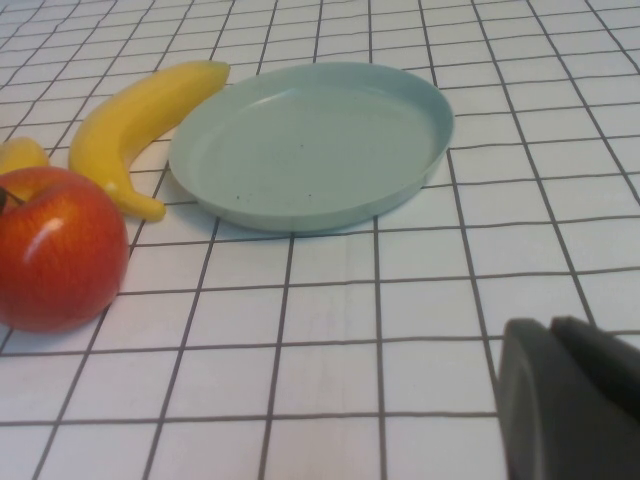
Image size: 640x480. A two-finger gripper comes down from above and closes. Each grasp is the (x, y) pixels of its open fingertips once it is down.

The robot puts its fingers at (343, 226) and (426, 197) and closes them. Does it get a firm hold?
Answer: No

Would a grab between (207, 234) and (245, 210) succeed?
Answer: Yes

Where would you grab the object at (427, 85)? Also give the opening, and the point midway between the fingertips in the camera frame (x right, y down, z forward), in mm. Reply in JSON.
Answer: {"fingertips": [[397, 172], [456, 202]], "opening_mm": 46, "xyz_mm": [64, -39, 361]}

